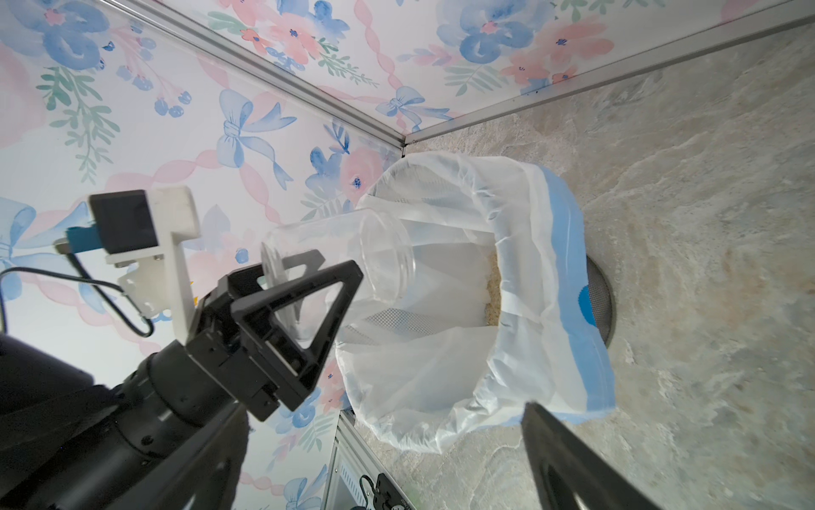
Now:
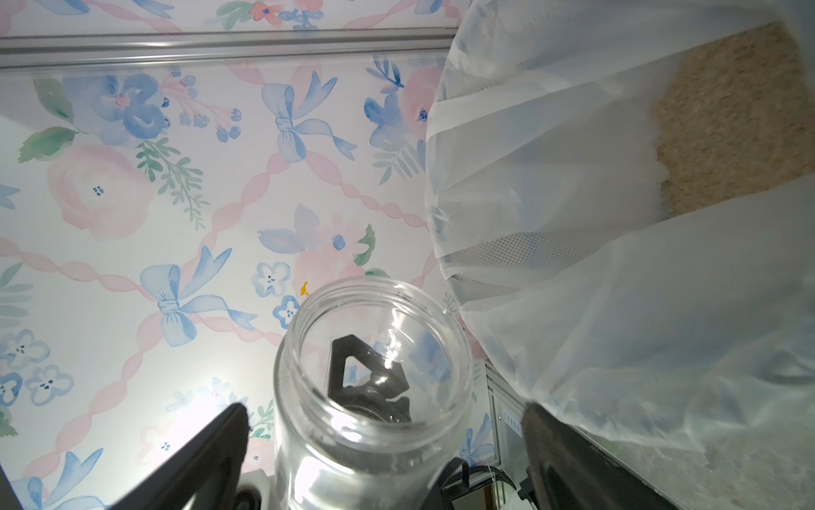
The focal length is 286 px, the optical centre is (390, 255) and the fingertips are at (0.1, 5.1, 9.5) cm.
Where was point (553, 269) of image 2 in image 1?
[408, 337]
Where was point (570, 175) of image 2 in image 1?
[435, 278]
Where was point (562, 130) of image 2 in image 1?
[439, 247]
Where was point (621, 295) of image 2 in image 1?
[440, 366]
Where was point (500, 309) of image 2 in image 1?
[365, 355]
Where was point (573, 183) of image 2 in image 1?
[435, 284]
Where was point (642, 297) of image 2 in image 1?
[450, 370]
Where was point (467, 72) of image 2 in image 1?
[391, 188]
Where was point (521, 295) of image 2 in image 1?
[382, 349]
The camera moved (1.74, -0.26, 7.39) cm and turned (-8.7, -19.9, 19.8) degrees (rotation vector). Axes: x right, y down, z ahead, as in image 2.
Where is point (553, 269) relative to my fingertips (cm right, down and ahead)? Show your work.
Match in image 1: (408, 337)
Lens distortion: small, but non-square pixels can throw off triangulation
Depth by eye ≈ 26.8 cm
Right of the camera = (x - centre x) · depth / focal length = (553 - 390) · 26.8 / 286 = 15.3 cm
Down from the camera = (y - centre y) · depth / focal length = (269 - 255) · 26.8 / 286 = 1.3 cm
Offset = (right, down, depth) - fingertips = (15.3, 1.3, 26.8) - (0.1, 5.1, 9.5) = (15.2, -3.8, 17.3) cm
Would the fingertips close on that exact spot? no
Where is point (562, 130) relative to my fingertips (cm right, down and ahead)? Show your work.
Match in image 1: (439, 247)
Lens distortion: small, but non-square pixels can throw off triangulation
Depth by eye ≈ 25.3 cm
Right of the camera ≈ 15.4 cm
Down from the camera ≈ -10.3 cm
Offset = (right, down, depth) - fingertips = (15.4, -10.3, 25.3) - (0.1, 5.1, 9.5) = (15.3, -15.4, 15.8) cm
Would the fingertips close on that exact spot? no
